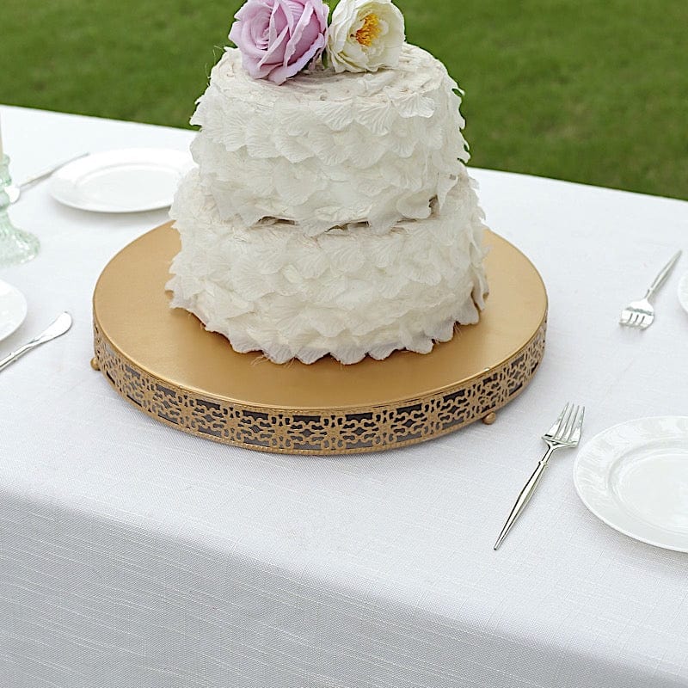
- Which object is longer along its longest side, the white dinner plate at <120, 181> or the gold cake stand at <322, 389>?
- For the white dinner plate at <120, 181> versus the gold cake stand at <322, 389>, the larger object is the gold cake stand.
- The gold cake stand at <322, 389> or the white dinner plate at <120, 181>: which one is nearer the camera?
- The gold cake stand at <322, 389> and the white dinner plate at <120, 181> differ in depth, and the closer of them is the gold cake stand.
